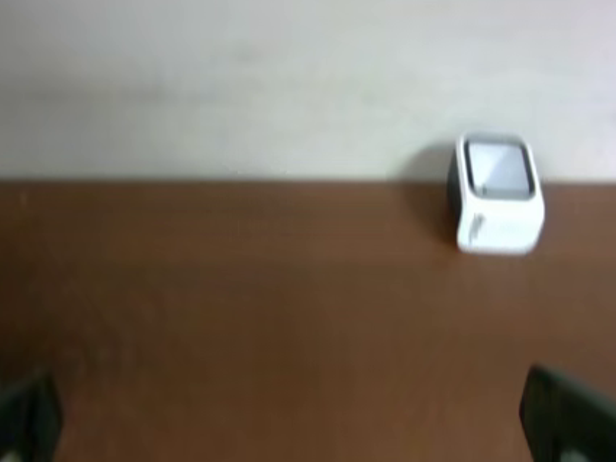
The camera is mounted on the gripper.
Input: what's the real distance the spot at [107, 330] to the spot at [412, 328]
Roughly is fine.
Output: Close to 30 cm.
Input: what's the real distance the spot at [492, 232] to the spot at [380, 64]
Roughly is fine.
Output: Close to 23 cm.
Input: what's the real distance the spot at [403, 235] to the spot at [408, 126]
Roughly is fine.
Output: Close to 14 cm.
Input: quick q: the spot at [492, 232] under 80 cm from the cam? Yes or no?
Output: yes
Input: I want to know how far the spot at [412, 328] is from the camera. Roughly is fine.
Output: 47 cm from the camera.
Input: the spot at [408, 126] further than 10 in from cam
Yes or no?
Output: yes
